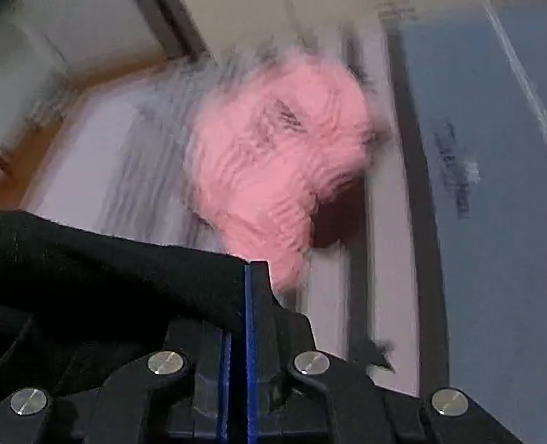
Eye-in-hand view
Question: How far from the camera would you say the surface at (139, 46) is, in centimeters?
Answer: 235.1 cm.

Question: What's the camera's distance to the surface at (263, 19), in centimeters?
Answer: 159.5 cm, roughly.

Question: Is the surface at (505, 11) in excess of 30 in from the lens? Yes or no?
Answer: Yes

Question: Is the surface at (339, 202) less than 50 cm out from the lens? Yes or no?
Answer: No

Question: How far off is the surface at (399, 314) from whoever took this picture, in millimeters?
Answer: It's 600 mm away.

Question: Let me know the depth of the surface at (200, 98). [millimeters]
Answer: The surface at (200, 98) sits about 1101 mm away.

